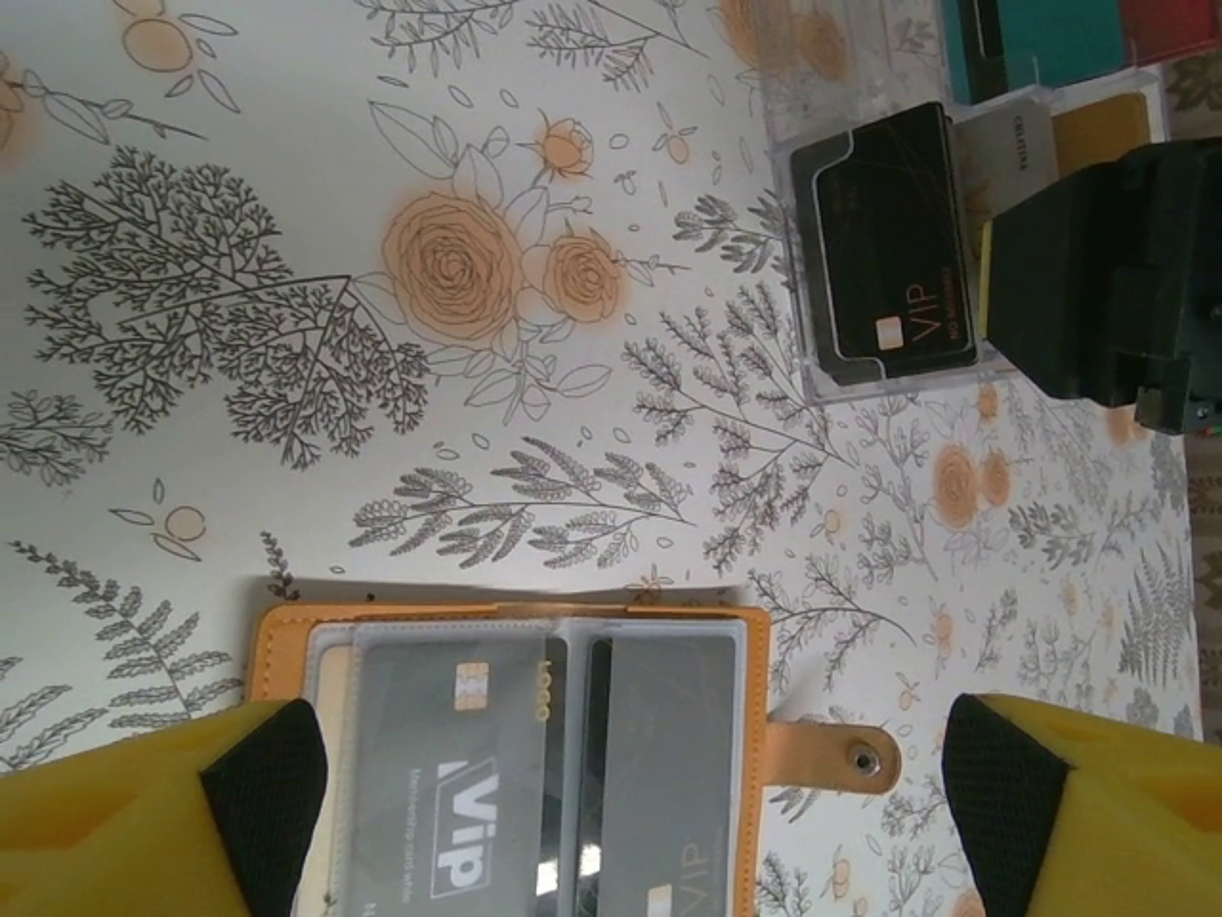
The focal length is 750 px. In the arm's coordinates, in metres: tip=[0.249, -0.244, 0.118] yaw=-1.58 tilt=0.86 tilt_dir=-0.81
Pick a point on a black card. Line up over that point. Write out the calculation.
Black card: at (875, 205)
Going straight down, the gripper lands at: (364, 651)
Error right in the image ≈ 0.170 m
Error up in the image ≈ 0.140 m
Image right, in the arm's axes = (cos(yaw), sin(yaw)) = (cos(-1.58), sin(-1.58)) = (-0.009, -1.000)
Image up, in the arm's axes = (-sin(yaw), cos(yaw)) = (1.000, -0.009)
Move = error right * image right + error up * image up = 0.170 * (-0.009, -1.000) + 0.140 * (1.000, -0.009) = (0.138, -0.171) m
Target = tip + move = (0.249, -0.244) + (0.138, -0.171) = (0.387, -0.415) m
Length of the move = sqrt(0.138^2 + (-0.171)^2) = 0.220 m
Lined up before the move (within 0.02 m)? 0.220 >= 0.02, so no
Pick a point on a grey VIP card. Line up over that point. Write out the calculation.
Grey VIP card: at (451, 711)
Going straight down, the gripper lands at: (364, 651)
Error right in the image ≈ 0.020 m
Error up in the image ≈ -0.017 m
Image right, in the arm's axes = (cos(yaw), sin(yaw)) = (cos(-1.58), sin(-1.58)) = (-0.009, -1.000)
Image up, in the arm's axes = (-sin(yaw), cos(yaw)) = (1.000, -0.009)
Move = error right * image right + error up * image up = 0.020 * (-0.009, -1.000) + (-0.017) * (1.000, -0.009) = (-0.017, -0.020) m
Target = tip + move = (0.249, -0.244) + (-0.017, -0.020) = (0.232, -0.264) m
Length of the move = sqrt((-0.017)^2 + (-0.020)^2) = 0.026 m
Lined up before the move (within 0.02 m)? 0.026 >= 0.02, so no
